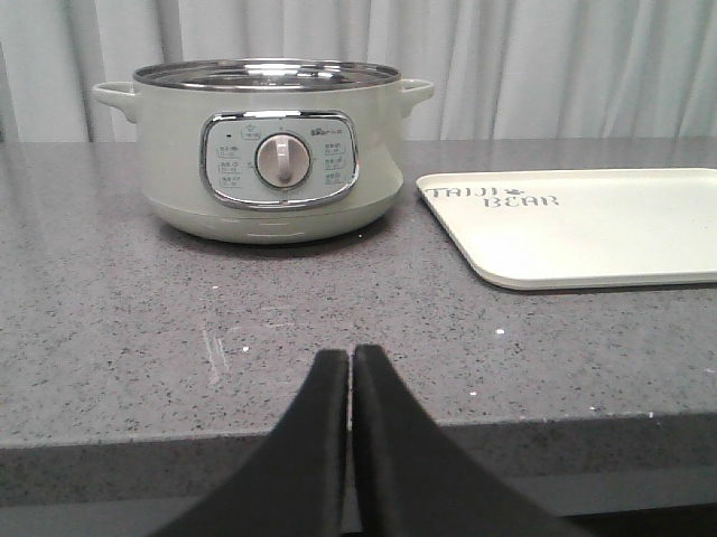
Determine whether the cream-white rectangular plastic tray is within 30 centimeters of the end-effector fingertips.
Options: Yes | No
No
my fingertips and the pot, less than 13 centimeters apart?
Options: Yes | No
No
